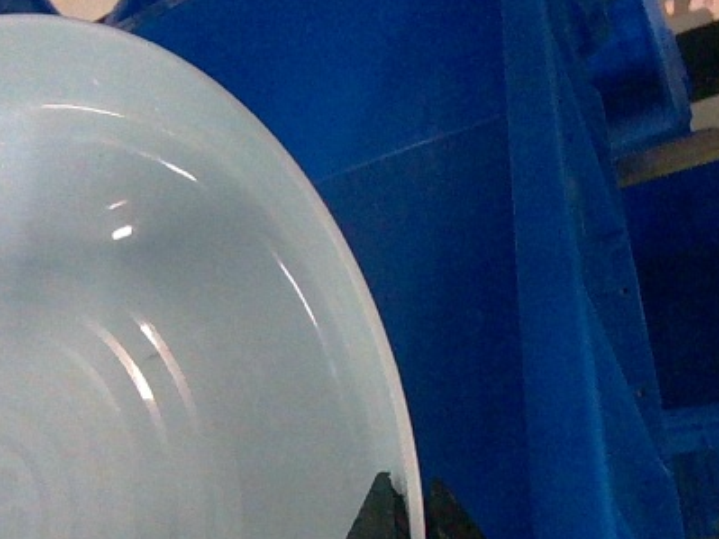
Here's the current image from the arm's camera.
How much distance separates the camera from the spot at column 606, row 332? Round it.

Around 7 in

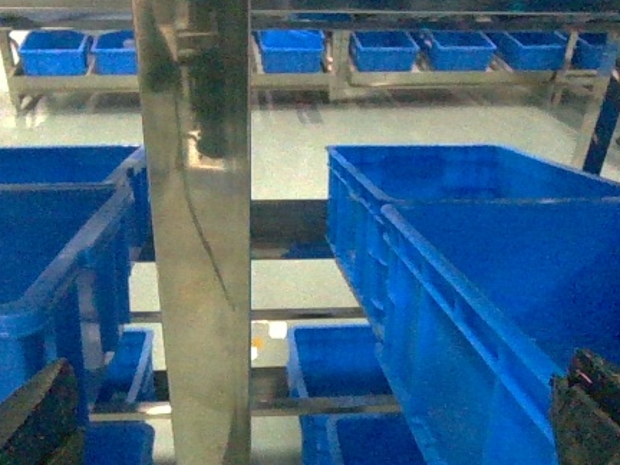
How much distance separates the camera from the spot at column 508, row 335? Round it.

Around 13 in

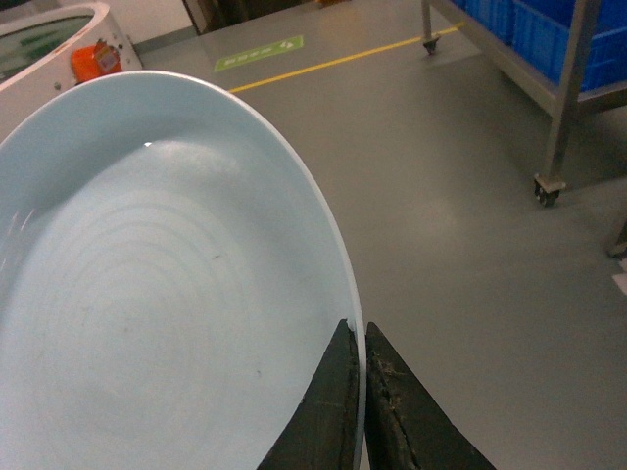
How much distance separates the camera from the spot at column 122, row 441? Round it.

Around 5 in

